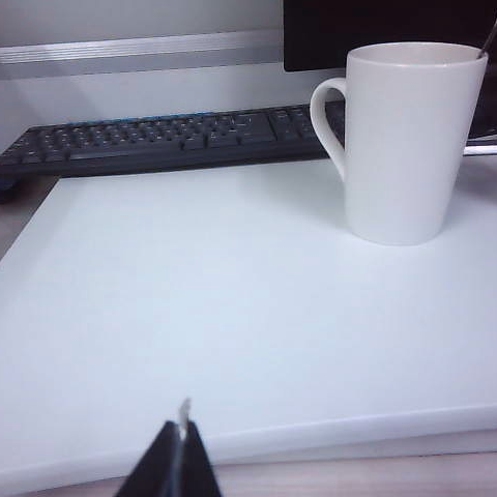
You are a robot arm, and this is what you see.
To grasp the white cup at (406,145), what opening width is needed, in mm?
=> 118
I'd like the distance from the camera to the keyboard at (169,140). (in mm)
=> 498
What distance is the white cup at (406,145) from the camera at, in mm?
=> 295
